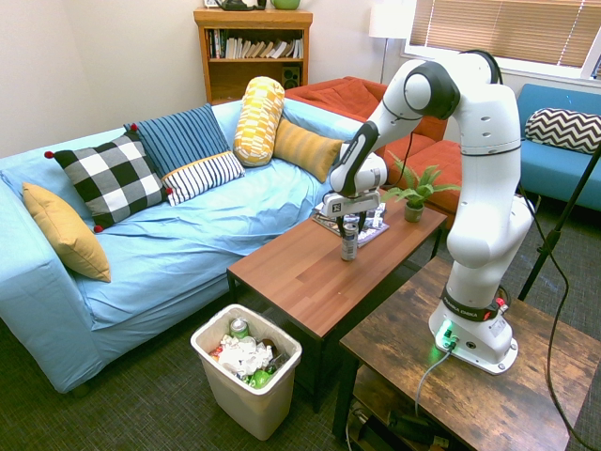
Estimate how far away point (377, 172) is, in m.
1.08
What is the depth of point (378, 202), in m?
1.28
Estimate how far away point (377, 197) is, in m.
1.26
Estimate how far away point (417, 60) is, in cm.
82.8
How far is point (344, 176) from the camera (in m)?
1.04
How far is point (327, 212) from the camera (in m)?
1.24
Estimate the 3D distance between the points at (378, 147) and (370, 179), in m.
0.14
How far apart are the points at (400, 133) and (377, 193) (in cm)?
34.8
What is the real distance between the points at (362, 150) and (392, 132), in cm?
8.7
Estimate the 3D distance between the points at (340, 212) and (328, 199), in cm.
6.7
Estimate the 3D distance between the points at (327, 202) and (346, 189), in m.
0.18
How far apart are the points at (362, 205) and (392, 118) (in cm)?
41.5
